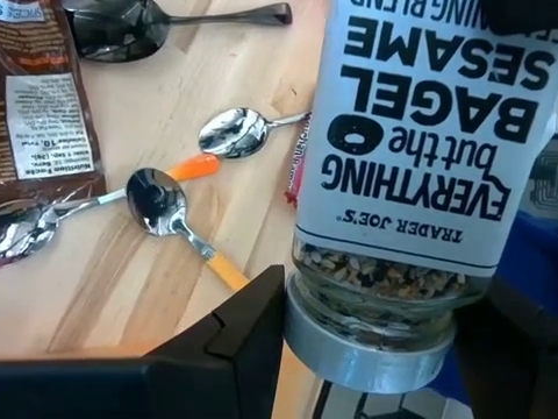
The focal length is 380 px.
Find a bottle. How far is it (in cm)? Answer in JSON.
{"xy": [436, 89], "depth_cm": 6.0}
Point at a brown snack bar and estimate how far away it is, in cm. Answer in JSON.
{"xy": [26, 147], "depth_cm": 21.5}
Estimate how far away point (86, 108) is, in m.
0.24
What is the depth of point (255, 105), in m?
0.34
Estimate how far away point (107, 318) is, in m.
0.27
